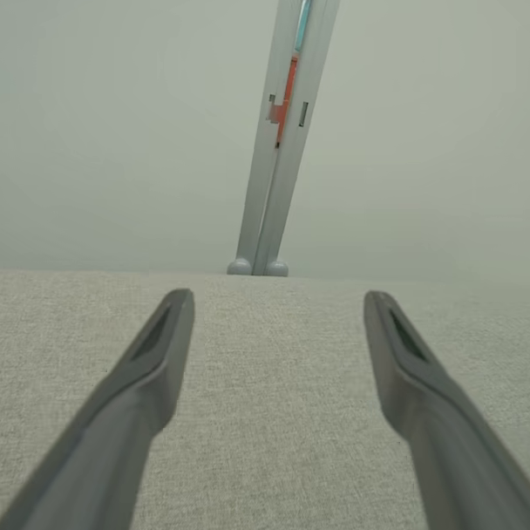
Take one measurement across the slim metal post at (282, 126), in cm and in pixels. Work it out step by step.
True size ≈ 7.8 cm
Endpoints: (257, 122), (308, 132)
Apparent size = √((308 - 257)² + (132 - 122)²) = 52 px
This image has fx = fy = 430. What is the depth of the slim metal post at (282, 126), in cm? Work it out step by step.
Depth = focal length × true size / apparent size = 430 × 7.8 / 52 = 64.5 cm
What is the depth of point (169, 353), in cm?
8.4
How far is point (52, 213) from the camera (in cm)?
61.6
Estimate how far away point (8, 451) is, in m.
0.199
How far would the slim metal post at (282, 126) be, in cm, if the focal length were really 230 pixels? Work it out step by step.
Depth = focal length × true size / apparent size = 230 × 7.8 / 52 = 34.5 cm
